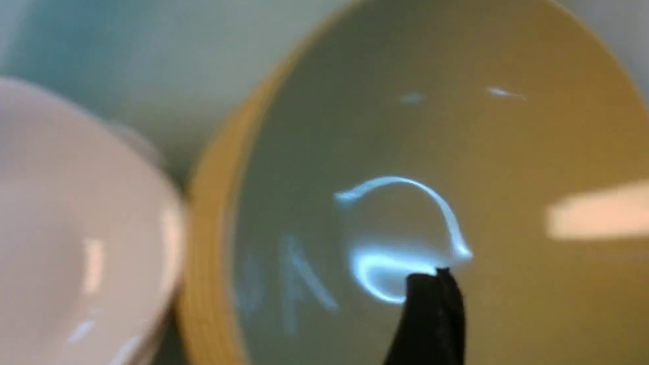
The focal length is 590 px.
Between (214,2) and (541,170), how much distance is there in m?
0.253

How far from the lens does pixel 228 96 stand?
405 mm

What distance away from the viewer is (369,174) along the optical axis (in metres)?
0.294

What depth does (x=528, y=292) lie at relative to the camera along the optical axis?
0.292 metres

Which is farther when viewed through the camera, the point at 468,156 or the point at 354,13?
the point at 468,156

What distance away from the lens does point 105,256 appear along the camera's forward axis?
0.919 feet

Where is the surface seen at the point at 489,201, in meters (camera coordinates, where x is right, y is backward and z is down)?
(0.086, -0.306, 0.010)

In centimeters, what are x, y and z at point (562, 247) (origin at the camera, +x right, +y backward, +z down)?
(11.9, -29.2, 3.2)

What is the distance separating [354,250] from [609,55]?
15.6 centimetres

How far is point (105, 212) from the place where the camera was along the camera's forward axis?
0.927ft

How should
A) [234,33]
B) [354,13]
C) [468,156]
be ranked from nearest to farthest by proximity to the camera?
[354,13] < [468,156] < [234,33]

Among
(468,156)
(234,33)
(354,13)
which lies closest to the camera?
(354,13)

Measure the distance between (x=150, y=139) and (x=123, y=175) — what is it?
0.101 metres

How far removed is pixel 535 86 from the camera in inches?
11.43

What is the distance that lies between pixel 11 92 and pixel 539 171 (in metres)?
0.248

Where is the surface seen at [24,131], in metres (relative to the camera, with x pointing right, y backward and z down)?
(-0.132, -0.274, -0.023)

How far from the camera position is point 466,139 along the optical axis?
30.0cm

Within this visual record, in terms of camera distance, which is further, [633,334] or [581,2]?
[581,2]

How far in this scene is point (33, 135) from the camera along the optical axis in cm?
27.6

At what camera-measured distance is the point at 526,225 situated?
0.302m

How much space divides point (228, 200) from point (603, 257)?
0.619 feet

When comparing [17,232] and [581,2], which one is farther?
[581,2]

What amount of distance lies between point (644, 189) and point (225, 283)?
0.206 meters
